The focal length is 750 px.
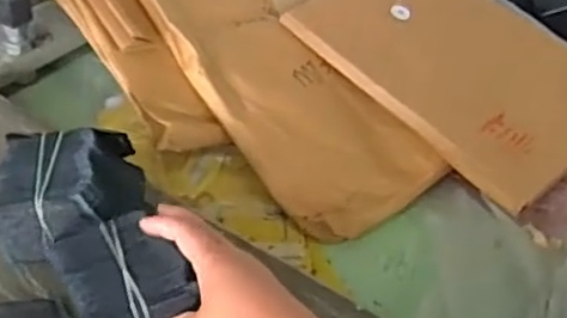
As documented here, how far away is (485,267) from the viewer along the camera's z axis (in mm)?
685

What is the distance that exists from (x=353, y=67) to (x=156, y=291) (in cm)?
37.2

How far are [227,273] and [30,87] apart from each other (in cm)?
44.8

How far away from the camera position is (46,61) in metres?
0.867

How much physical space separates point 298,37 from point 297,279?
31.5 cm

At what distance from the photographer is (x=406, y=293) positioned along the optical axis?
673 mm

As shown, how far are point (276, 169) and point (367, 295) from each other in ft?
0.489

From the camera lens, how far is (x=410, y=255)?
71.0 centimetres

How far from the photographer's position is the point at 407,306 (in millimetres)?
659

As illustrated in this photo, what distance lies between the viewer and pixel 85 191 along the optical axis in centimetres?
57.7

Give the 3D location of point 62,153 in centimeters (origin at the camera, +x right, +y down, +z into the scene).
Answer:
(-17.6, -0.4, 60.2)

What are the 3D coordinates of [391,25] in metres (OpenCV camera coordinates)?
(0.123, -0.152, 0.855)

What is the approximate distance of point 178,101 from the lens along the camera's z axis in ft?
2.401

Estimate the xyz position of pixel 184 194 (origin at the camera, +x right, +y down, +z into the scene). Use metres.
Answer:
(-0.092, 0.033, 0.705)

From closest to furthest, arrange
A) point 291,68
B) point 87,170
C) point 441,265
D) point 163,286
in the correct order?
point 163,286 → point 87,170 → point 441,265 → point 291,68

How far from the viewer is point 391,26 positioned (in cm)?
85.4

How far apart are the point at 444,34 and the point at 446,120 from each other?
0.115 meters

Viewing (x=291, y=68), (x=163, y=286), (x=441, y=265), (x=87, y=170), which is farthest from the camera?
(x=291, y=68)

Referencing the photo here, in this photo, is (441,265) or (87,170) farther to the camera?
(441,265)

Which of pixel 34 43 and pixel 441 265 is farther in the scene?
pixel 34 43

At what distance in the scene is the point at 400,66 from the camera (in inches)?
32.67

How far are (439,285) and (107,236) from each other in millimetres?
305

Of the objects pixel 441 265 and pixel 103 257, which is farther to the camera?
pixel 441 265
